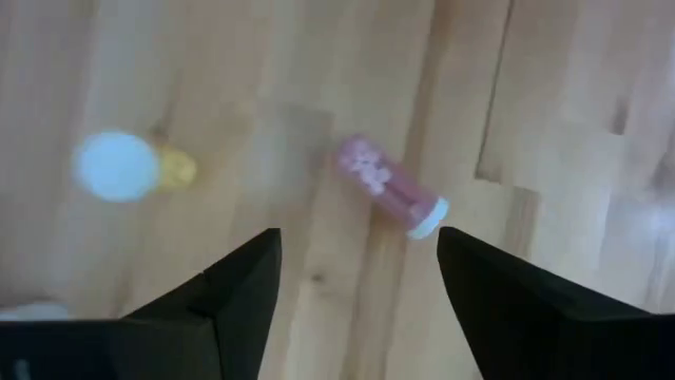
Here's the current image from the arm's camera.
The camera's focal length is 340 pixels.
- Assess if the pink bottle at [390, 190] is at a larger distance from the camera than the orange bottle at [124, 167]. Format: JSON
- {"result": true}
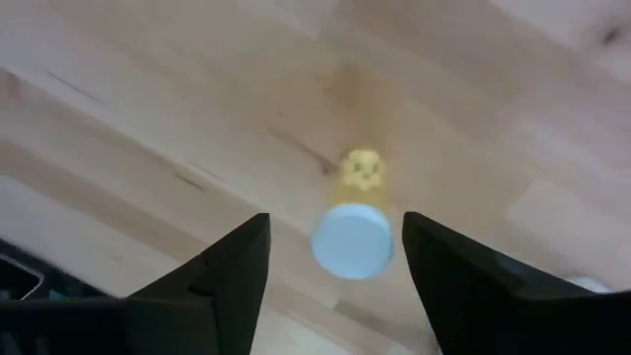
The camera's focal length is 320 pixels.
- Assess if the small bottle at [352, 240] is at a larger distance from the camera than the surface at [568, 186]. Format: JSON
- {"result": false}
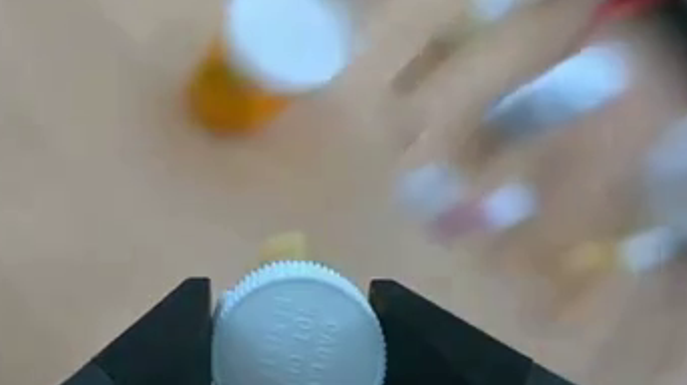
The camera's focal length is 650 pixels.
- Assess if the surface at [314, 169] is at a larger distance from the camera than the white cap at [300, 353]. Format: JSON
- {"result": true}
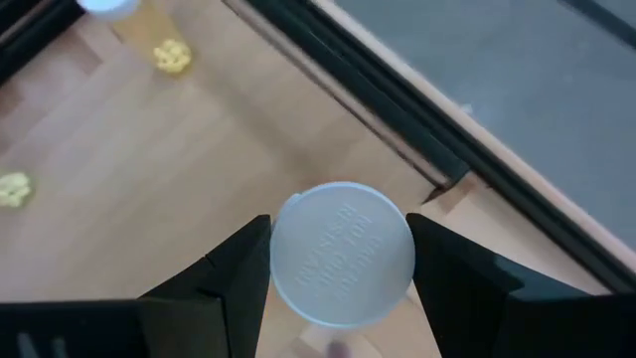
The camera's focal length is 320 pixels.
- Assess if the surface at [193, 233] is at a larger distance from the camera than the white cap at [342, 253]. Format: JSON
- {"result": true}
